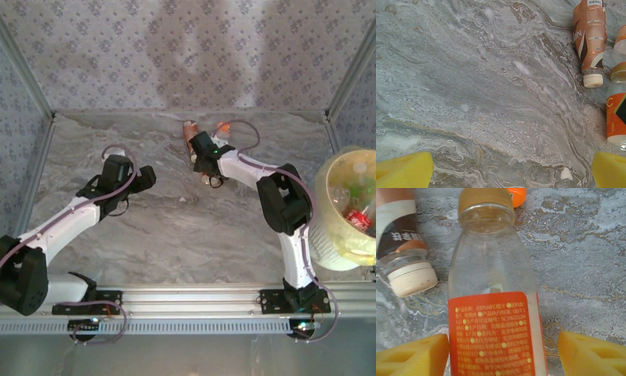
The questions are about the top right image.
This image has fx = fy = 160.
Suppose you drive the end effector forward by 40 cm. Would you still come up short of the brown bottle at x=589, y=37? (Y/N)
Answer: N
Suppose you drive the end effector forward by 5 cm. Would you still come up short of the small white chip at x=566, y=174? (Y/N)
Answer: Y
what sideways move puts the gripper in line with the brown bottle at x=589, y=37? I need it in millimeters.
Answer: Just about 139 mm right.
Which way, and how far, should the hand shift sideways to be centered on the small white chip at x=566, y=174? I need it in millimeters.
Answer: From here, 84 mm right.
